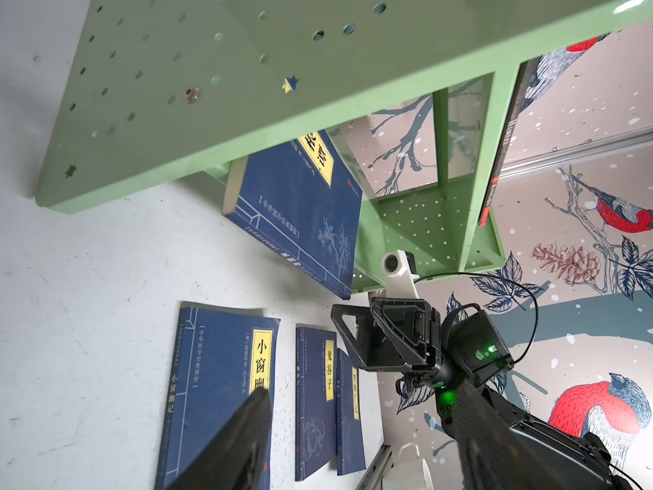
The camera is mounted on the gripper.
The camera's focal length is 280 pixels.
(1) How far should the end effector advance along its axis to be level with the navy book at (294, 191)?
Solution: Estimated 15.3 cm.
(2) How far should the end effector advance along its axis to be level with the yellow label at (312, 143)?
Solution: Estimated 20.7 cm.
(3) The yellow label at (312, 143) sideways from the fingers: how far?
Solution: Roughly 4.3 cm left for the yellow label at (312, 143).
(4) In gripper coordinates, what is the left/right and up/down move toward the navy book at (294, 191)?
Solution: The in-plane displacement from the gripper axis to the navy book at (294, 191) amounts to 5.2 cm left and 2.1 cm up.
